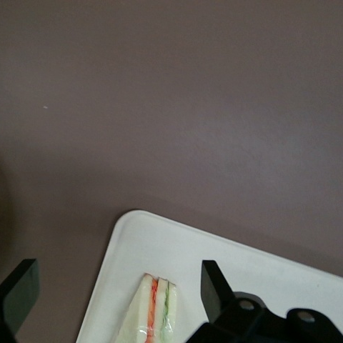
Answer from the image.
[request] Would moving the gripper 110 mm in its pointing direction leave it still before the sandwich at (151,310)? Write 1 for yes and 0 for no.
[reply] 1
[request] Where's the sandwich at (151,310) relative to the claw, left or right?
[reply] Right.
